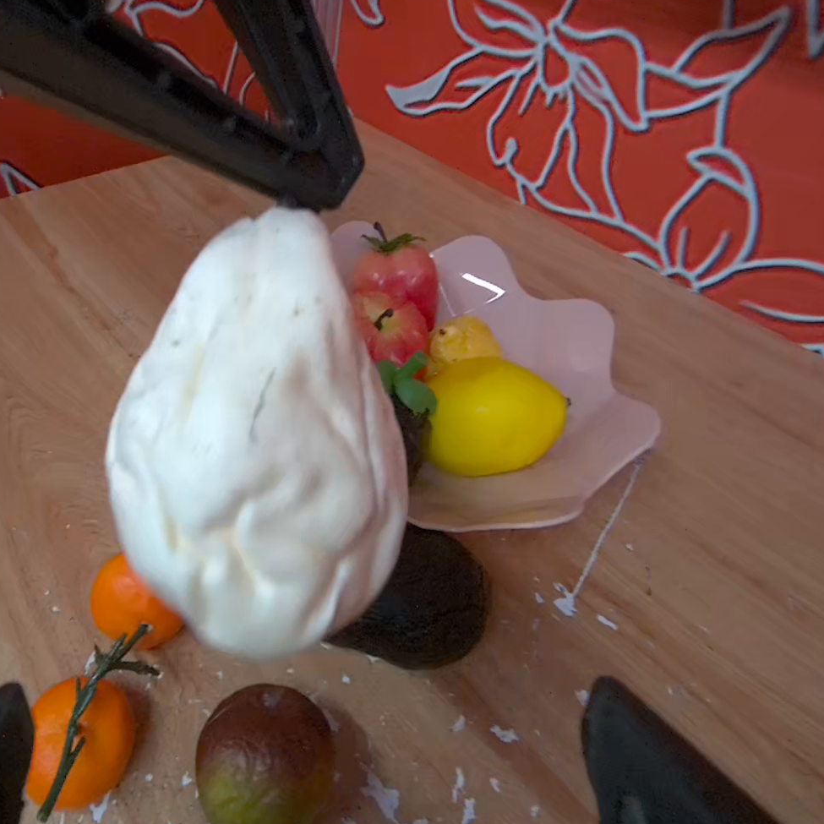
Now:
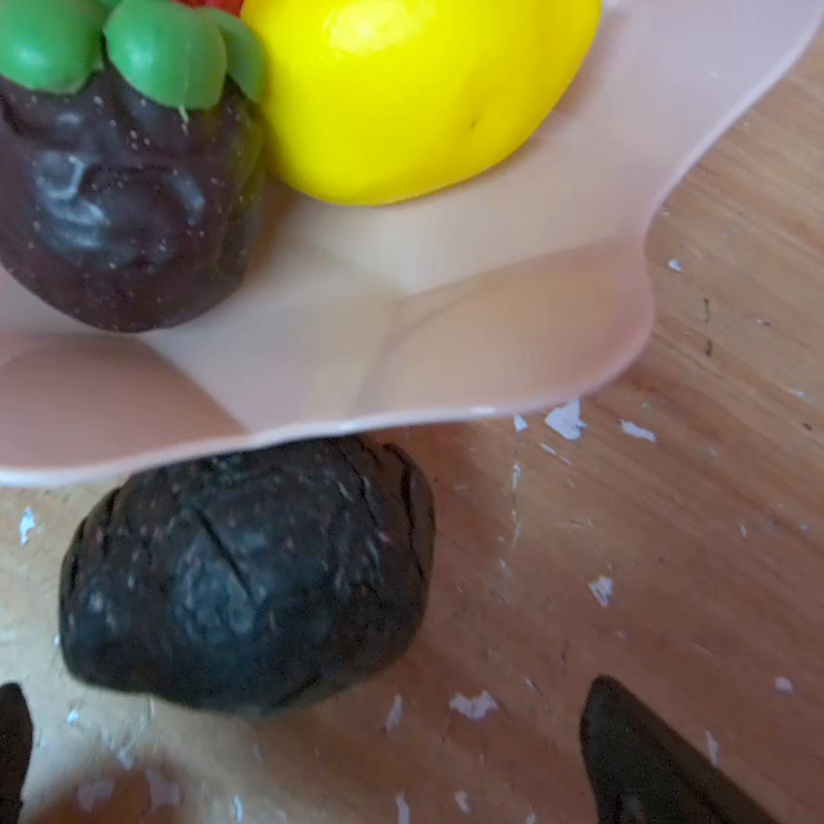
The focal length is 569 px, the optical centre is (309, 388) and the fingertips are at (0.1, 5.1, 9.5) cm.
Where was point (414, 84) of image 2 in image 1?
[488, 426]
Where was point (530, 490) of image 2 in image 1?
[542, 634]
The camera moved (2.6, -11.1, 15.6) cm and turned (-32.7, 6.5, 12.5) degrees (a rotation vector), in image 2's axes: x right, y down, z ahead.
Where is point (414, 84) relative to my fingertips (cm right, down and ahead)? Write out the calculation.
In image 1: (488, 426)
Lens distortion: small, but non-square pixels can throw off triangulation
Depth: about 11.8 cm
Right of the camera: about 2.2 cm
Down from the camera: about -5.9 cm
From the fingertips = (right, down, depth) - fingertips = (2.2, -5.9, 11.8) - (0.1, 5.1, 9.5) = (2.1, -11.0, 2.3) cm
Between the fingers? no
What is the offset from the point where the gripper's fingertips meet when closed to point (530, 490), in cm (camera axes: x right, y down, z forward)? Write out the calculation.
In image 1: (542, 634)
Lens distortion: small, but non-square pixels can throw off triangulation
Depth: about 16.0 cm
Right of the camera: about 6.2 cm
Down from the camera: about 2.7 cm
From the fingertips = (right, down, depth) - fingertips = (6.2, 2.7, 16.0) - (0.1, 5.1, 9.5) = (6.1, -2.4, 6.5) cm
Between the fingers? no
